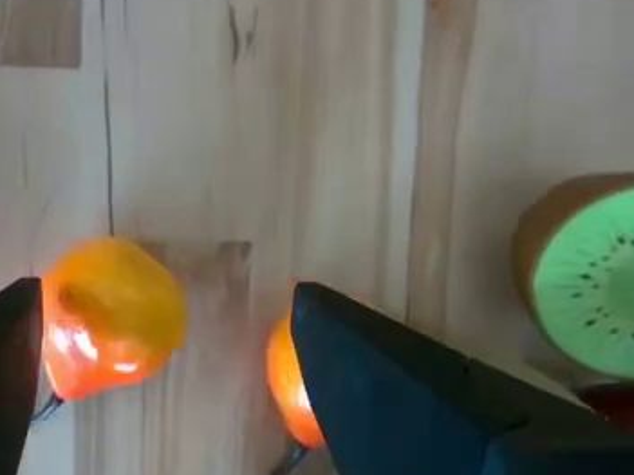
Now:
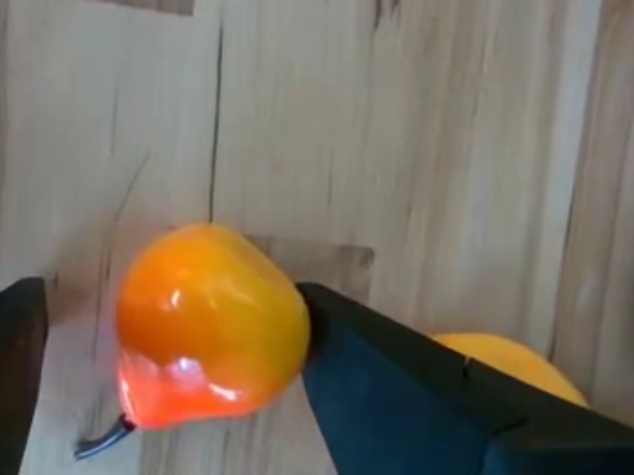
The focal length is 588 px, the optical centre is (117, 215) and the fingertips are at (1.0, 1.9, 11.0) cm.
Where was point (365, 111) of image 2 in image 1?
[233, 130]
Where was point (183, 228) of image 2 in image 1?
[89, 243]
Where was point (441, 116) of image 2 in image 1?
[297, 129]
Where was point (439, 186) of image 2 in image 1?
[301, 186]
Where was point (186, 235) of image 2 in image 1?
[92, 249]
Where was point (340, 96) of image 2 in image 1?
[210, 121]
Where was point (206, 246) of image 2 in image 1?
[107, 257]
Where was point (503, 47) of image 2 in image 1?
[344, 67]
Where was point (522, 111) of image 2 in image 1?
[365, 118]
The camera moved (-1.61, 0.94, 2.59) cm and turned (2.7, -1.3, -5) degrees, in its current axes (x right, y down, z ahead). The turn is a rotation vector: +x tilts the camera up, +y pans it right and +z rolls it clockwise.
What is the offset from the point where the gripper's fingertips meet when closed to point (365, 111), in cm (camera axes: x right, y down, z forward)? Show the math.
In image 1: (233, 130)
Lens distortion: small
Corrected for the turn = (233, 130) rotated by (-2.7, 1.3, 5) degrees = (252, 169)
Disparity in x = 252 − 365 = -113 px
Pixels from centre = 252 − 117 = 135 px
Depth = (focal length × move right − pixels from centre × move ahead) / disparity = (588 × (-1.61) − 135 × 2.59) / (-113) = (-946.68 − 349.65) / (-113) = -1296.33 / (-113) = 11.5 cm
Right of the camera = (x − centre x) × depth / focal length = (365 − 117) × 11.5 / 588 = 4.9 cm
Down from the camera = (y − centre y) × depth / focal length = (111 − 215) × 11.5 / 588 = -2.0 cm
Offset = (right, down, depth) − fingertips = (4.9, -2.0, 11.5) − (1.0, 1.9, 11.0) = (3.9, -3.9, 0.5) cm
If I closed now, would that point be between the fingertips? no
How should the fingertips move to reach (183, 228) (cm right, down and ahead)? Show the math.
In image 1: (89, 243)
Lens distortion: small
Corrected for the turn = (89, 243) rotated by (-2.7, 1.3, 5) degrees = (99, 269)
Disparity in x = 99 − 183 = -84 px
Pixels from centre = 99 − 117 = -18 px
Depth = (focal length × move right − pixels from centre × move ahead) / disparity = (588 × (-1.61) − (-18) × 2.59) / (-84) = (-946.68 − (-46.62)) / (-84) = -900.06 / (-84) = 10.7 cm
Right of the camera = (x − centre x) × depth / focal length = (183 − 117) × 10.7 / 588 = 1.2 cm
Down from the camera = (y − centre y) × depth / focal length = (228 − 215) × 10.7 / 588 = 0.2 cm
Offset = (right, down, depth) − fingertips = (1.2, 0.2, 10.7) − (1.0, 1.9, 11.0) = (0.2, -1.7, -0.3) cm
If I closed now, would that point be between the fingertips? maybe
